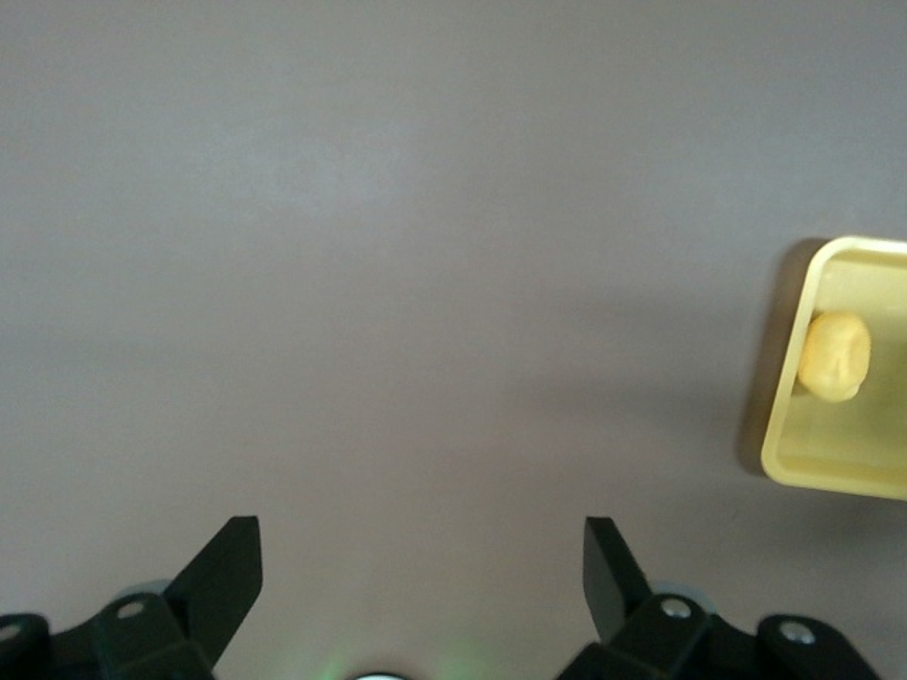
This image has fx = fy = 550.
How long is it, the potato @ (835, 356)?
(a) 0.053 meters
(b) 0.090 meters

b

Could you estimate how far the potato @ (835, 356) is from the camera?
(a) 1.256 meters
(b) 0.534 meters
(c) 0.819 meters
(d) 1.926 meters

b

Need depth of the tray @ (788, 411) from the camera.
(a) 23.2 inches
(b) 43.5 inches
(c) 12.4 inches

a

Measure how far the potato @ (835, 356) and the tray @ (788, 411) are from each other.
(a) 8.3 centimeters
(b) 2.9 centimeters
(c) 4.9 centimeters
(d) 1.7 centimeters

a

